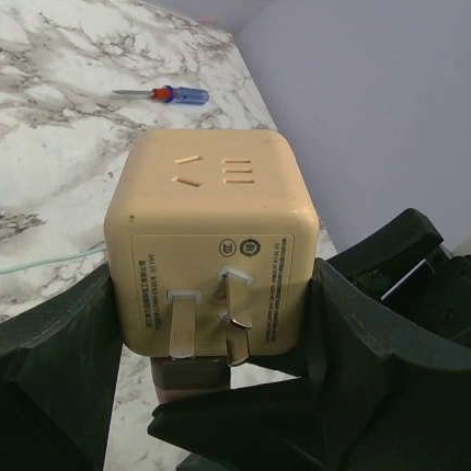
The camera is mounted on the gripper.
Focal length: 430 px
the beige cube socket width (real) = 5.5 centimetres
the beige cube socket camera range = 10.8 centimetres
